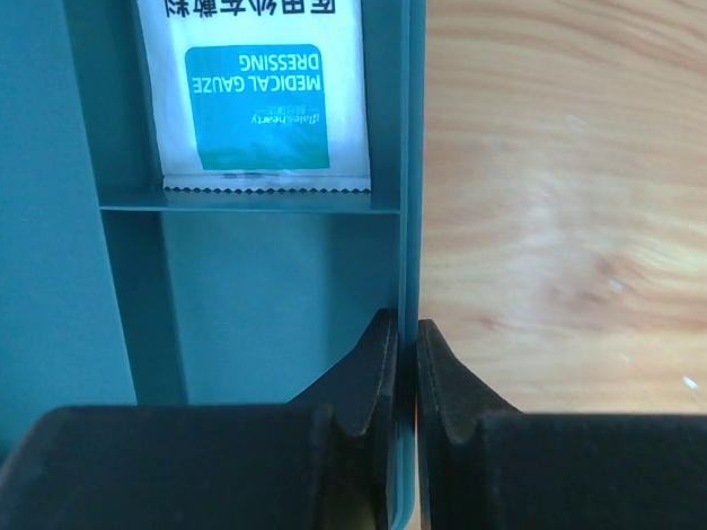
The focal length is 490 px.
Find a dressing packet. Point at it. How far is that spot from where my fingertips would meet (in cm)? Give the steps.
Where the fingertips would meet: pixel (406, 325), depth ≈ 14.9 cm
Dressing packet: pixel (252, 50), depth ≈ 12.2 cm
Forward = object depth - fingertip depth = 12.2 - 14.9 = -2.7 cm
Right of the fingertips ≈ -3.9 cm
Down from the fingertips ≈ -7.2 cm
Distance = sqrt(forward^2 + right^2 + down^2) = sqrt((-2.7)^2 + (-3.9)^2 + (-7.2)^2) = 8.6 cm
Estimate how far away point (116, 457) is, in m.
0.03
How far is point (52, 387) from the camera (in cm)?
14.2
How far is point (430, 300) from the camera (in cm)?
16.1
